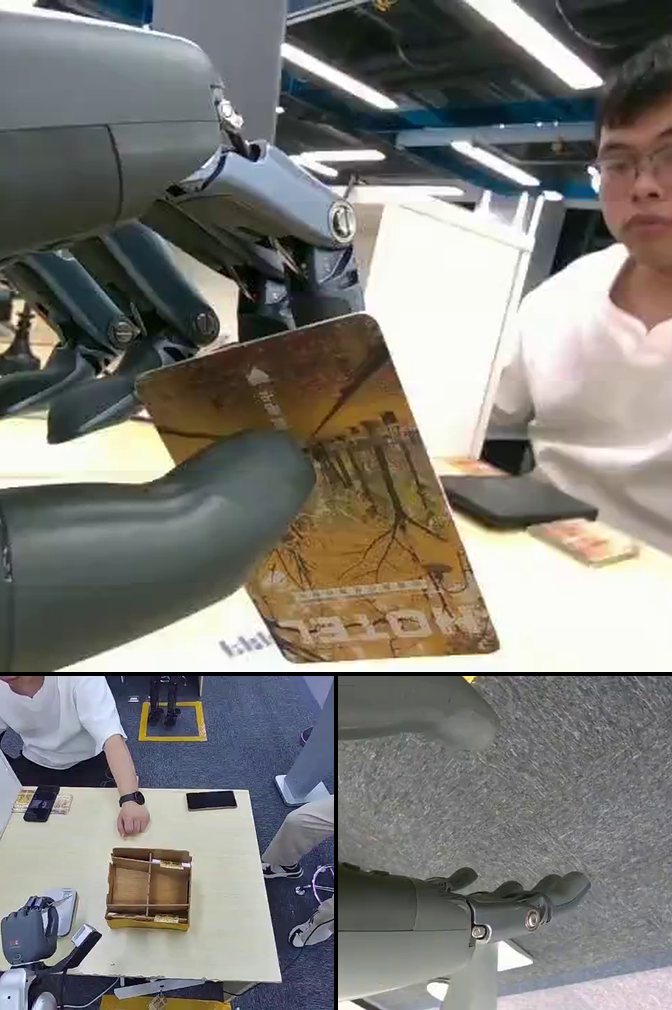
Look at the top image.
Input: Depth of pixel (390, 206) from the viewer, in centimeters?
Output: Roughly 51.9cm from the viewpoint.
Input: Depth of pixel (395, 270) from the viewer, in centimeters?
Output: Roughly 53.7cm from the viewpoint.
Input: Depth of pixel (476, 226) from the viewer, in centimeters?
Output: Roughly 58.9cm from the viewpoint.
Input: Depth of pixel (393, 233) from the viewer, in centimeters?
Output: Roughly 52.7cm from the viewpoint.
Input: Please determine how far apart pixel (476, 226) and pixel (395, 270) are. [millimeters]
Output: Straight line: 108mm.
